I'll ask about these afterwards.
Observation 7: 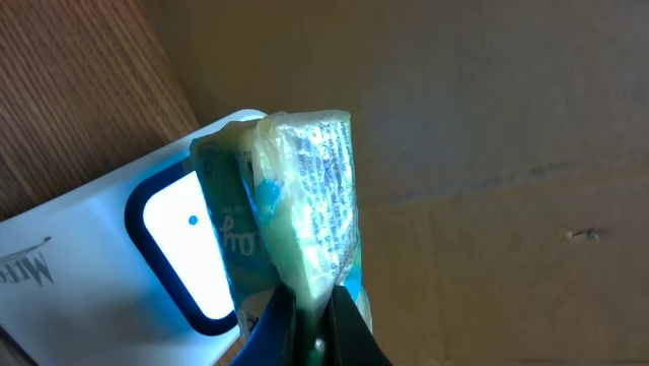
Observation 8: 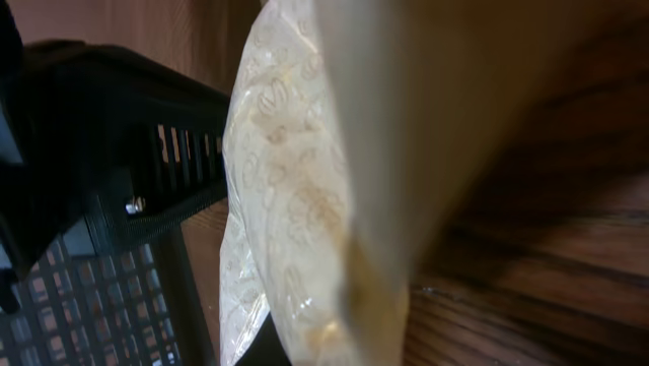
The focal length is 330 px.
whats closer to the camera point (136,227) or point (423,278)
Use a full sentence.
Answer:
Of point (136,227) and point (423,278), the one in front from the camera's view is point (423,278).
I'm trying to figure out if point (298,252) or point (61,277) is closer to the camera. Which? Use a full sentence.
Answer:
Between point (298,252) and point (61,277), the lens is nearest to point (298,252).
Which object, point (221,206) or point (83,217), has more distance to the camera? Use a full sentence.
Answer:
Between point (83,217) and point (221,206), the one that lies farther from the camera is point (221,206).
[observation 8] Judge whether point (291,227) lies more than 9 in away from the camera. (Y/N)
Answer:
N
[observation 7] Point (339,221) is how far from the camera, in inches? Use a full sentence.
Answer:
The distance from the camera to point (339,221) is 4 in.
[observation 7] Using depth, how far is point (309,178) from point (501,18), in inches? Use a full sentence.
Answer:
A string stretched from point (309,178) to point (501,18) would measure 6 in.
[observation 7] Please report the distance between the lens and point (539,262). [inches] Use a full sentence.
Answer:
The range from the camera to point (539,262) is 8 in.
